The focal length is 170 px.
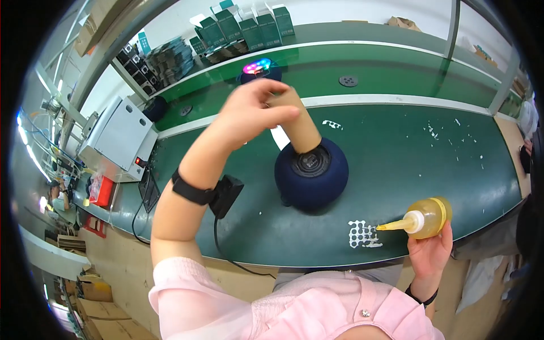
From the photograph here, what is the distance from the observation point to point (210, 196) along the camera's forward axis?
23.7 cm

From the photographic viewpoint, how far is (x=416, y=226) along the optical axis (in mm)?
159

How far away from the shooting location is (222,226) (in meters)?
0.36

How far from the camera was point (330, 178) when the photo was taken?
27.2 cm

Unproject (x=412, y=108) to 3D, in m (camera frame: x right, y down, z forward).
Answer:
(0.393, -0.188, 0.380)

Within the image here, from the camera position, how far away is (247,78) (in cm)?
46.5

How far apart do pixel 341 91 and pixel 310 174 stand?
68.0 cm

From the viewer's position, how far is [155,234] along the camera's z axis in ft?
0.67

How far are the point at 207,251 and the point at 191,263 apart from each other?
0.19m

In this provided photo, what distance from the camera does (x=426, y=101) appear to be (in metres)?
0.39

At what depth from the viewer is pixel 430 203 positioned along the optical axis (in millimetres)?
177

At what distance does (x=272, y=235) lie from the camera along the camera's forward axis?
333mm

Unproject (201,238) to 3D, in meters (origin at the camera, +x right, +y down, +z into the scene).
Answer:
(-0.190, 0.160, 0.369)

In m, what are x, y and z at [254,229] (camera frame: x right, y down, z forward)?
(-0.053, 0.120, 0.348)

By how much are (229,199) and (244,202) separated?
11.4 centimetres
